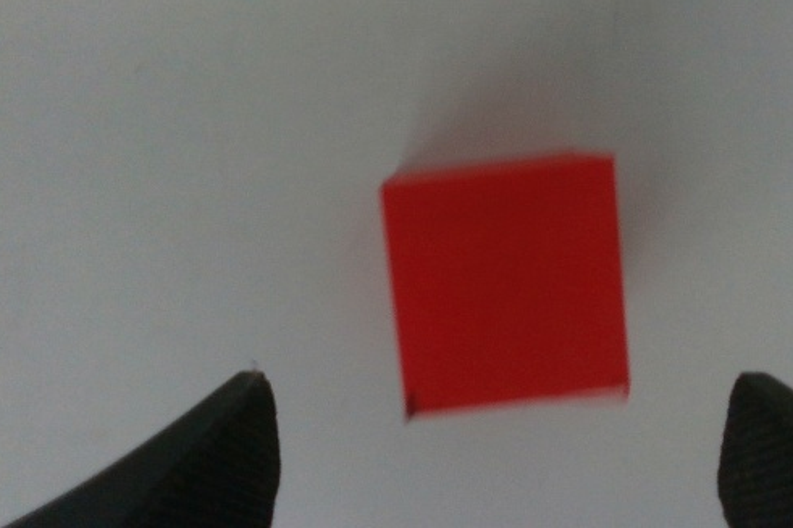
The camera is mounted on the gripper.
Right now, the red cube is 4.3 centimeters from the gripper tips.
